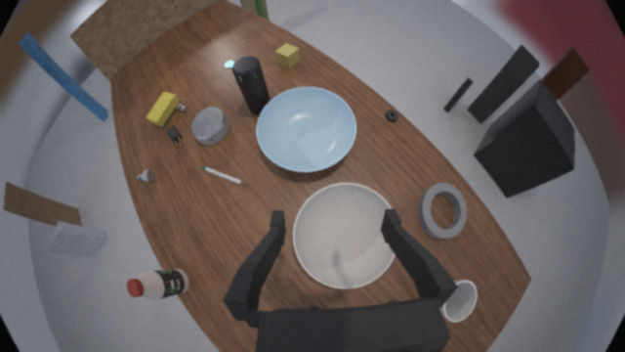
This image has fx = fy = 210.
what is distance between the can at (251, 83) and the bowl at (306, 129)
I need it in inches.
about 5.7 inches

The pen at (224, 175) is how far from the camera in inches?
about 15.7 inches

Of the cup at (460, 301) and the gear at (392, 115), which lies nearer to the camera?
the cup

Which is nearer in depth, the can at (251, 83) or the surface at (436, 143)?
the can at (251, 83)

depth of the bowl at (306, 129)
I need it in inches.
about 16.9 inches

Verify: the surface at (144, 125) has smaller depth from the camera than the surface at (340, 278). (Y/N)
N

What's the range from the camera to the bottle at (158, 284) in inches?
about 9.8 inches

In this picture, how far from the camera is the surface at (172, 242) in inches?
about 14.2 inches

